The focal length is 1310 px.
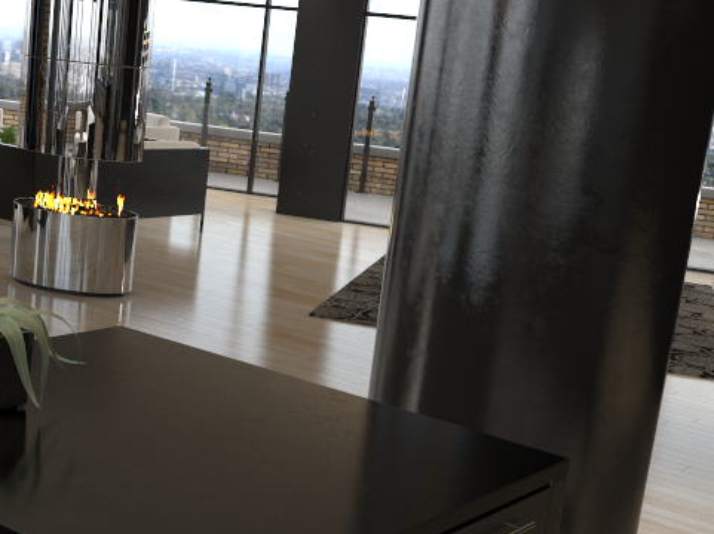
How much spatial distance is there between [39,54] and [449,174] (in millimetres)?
5193

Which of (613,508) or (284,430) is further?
(613,508)

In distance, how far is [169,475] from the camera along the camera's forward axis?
7.01 feet

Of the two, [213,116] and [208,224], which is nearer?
[208,224]

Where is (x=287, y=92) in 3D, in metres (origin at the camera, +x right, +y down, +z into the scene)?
(-0.77, -1.89, 14.43)

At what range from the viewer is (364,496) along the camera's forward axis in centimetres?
216

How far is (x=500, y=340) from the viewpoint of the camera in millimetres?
3717

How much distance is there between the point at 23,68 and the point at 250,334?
2.32 metres

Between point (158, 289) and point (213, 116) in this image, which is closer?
point (158, 289)

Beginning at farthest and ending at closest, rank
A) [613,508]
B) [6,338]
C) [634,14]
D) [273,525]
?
1. [613,508]
2. [634,14]
3. [6,338]
4. [273,525]

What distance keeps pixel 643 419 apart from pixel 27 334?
7.05ft

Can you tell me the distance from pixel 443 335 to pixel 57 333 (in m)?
4.11

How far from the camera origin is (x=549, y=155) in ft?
11.9

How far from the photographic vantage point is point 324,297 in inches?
367

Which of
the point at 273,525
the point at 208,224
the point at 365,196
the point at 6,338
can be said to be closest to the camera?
the point at 273,525

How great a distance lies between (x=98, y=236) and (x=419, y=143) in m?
4.93

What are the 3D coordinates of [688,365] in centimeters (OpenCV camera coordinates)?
(205, 63, 843)

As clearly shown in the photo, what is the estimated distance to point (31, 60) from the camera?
27.2 ft

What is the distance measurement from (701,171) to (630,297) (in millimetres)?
425

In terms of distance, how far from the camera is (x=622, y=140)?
366 centimetres

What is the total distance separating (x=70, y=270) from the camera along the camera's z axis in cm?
835

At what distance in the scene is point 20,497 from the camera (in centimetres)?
195

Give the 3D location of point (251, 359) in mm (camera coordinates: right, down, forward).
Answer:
(-590, 519, 7302)
